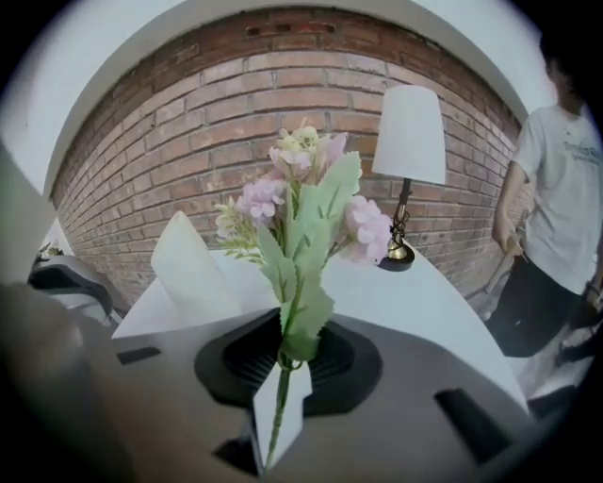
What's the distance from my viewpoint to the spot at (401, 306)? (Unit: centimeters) about 22.8 cm
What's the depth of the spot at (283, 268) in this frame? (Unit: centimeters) about 8.7 cm
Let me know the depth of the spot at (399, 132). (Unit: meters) about 0.178 m
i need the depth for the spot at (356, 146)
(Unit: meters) about 0.307 m
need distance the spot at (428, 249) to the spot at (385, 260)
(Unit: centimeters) about 37.8 cm
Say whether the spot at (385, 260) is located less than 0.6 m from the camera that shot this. yes
